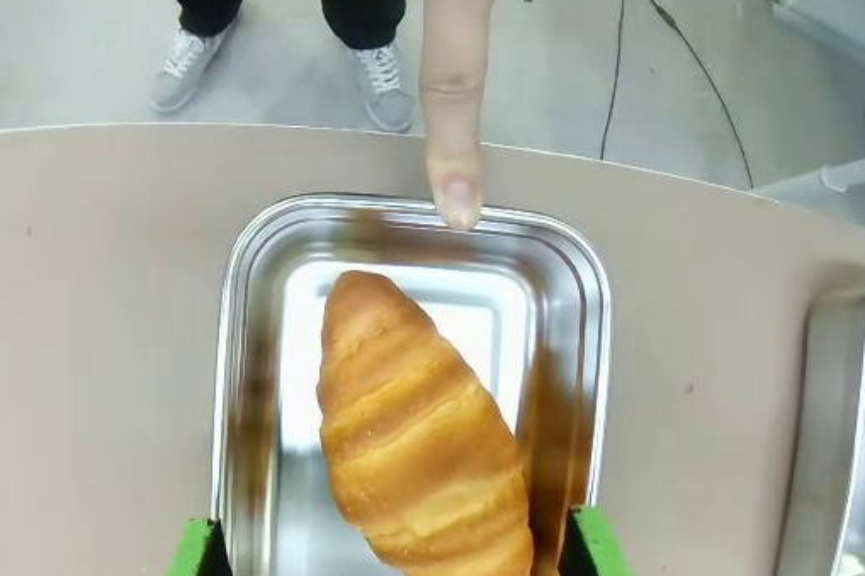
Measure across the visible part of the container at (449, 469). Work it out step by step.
Physical size ~ 12.8 cm
Opposite edges: (214, 452), (597, 480)
Size in pixels = sqrt((597 - 214)**2 + (480 - 452)**2) = 384 px
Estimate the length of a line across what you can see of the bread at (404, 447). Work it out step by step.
Physical size ~ 6.5 cm
Opposite edges: (326, 461), (509, 430)
Size in pixels = sqrt((509 - 326)**2 + (461 - 430)**2) = 186 px
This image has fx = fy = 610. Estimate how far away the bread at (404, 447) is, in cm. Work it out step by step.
Distance from the camera = focal length * physical size / size in pixels = 610 * 6.5 / 186 = 21.3 cm
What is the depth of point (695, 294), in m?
0.250
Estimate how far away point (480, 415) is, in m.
0.208
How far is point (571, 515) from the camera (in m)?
0.126
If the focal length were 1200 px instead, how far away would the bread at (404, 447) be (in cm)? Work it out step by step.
Distance from the camera = focal length * physical size / size in pixels = 1200 * 6.5 / 186 = 41.9 cm
